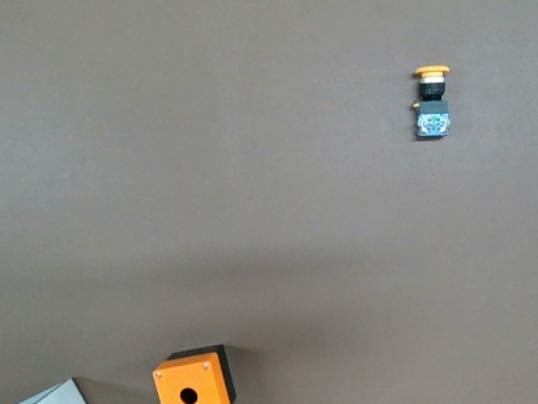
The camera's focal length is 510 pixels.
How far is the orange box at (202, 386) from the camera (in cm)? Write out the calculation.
Real size ≈ 8.8 cm
Endpoints: (159, 397), (231, 379)
Size in the image = √((231 - 159)² + (397 - 379)²) = 74 px
Distance from the camera = focal length × real size / size in the image = 510 × 8.8 / 74 = 60.6 cm
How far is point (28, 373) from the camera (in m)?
0.672
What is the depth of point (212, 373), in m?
0.596
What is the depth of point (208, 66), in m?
0.598
